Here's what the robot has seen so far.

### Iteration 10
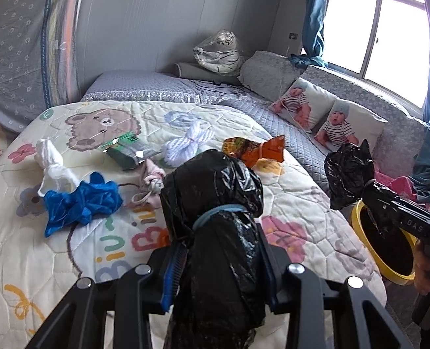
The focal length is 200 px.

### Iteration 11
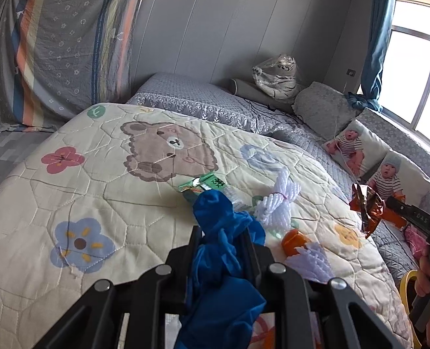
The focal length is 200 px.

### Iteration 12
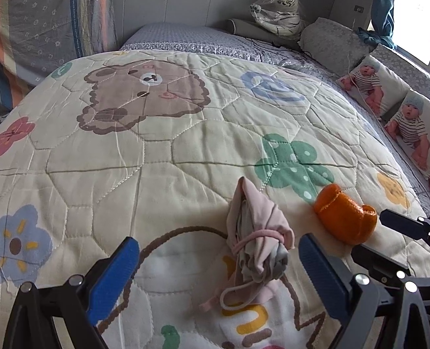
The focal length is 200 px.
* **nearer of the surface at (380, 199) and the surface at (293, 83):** surface at (380, 199)
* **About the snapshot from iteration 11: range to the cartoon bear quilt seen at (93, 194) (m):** 0.24
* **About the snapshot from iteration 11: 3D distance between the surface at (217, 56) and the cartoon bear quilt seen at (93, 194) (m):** 2.05
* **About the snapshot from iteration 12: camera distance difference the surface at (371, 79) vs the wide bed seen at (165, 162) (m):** 0.65
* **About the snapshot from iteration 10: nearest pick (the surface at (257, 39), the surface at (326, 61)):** surface at (326, 61)
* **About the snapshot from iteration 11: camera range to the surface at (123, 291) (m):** 0.06
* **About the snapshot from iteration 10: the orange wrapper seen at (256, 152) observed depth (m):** 0.38
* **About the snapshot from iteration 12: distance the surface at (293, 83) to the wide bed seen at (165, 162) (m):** 0.32
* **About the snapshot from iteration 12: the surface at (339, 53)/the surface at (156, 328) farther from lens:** surface at (339, 53)
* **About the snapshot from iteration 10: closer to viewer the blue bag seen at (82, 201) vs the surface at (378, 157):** blue bag seen at (82, 201)
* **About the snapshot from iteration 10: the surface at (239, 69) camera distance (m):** 2.08
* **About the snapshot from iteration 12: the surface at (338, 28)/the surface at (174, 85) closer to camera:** surface at (174, 85)
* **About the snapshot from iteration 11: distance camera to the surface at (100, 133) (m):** 0.38
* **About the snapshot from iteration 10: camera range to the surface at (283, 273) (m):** 0.07
